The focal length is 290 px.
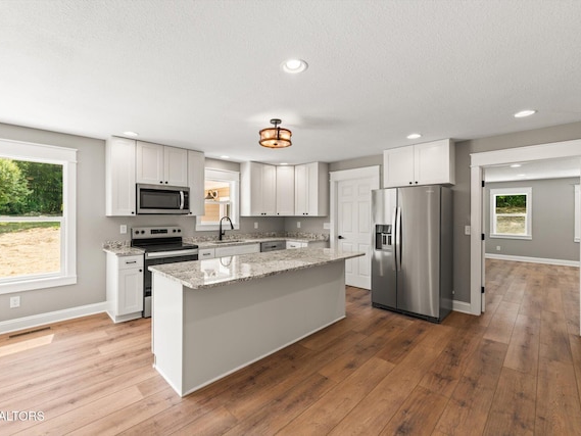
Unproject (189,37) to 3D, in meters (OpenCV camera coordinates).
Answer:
(-0.59, -1.05, 1.64)

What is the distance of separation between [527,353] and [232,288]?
295cm

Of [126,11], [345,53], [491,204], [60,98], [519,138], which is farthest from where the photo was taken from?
[491,204]

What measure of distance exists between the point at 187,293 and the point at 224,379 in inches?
32.5

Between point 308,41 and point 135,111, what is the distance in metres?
2.00

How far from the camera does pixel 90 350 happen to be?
9.03 ft

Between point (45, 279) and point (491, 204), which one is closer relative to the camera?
point (45, 279)

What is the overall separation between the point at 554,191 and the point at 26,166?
37.2 ft

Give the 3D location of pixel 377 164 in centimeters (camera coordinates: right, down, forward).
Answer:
(147, -91, 495)

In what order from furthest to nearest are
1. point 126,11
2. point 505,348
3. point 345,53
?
1. point 505,348
2. point 345,53
3. point 126,11

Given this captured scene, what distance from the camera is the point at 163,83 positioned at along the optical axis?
220cm

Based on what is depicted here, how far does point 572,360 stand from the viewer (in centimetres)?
277

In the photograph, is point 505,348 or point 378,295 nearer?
point 505,348

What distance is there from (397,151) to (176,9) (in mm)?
3683

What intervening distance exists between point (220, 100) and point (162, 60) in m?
0.71

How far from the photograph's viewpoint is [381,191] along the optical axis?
13.7ft

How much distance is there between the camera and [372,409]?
2.02 m

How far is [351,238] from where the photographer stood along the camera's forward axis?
5.35m

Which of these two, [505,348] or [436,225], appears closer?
[505,348]

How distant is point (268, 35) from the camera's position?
1.63 metres

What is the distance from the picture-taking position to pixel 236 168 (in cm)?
548

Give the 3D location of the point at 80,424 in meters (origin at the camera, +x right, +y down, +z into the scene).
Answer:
(-1.36, 1.33, 1.78)

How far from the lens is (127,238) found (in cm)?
406
